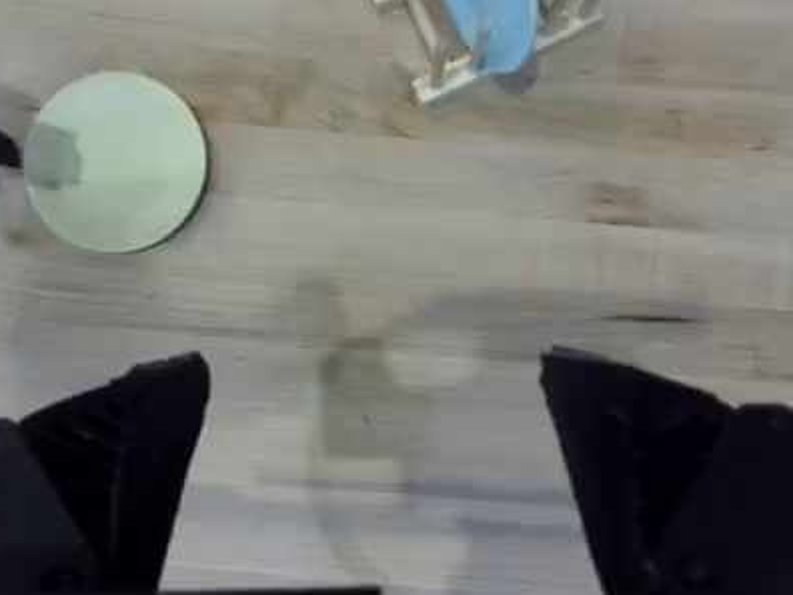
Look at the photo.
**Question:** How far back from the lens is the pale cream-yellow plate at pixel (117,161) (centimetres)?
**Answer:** 46.7 cm

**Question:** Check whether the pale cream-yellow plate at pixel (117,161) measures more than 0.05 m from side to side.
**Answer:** yep

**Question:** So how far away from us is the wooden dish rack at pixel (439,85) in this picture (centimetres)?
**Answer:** 45.2 cm

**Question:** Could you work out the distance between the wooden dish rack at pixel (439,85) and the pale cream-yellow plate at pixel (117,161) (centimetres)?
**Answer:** 20.9 cm

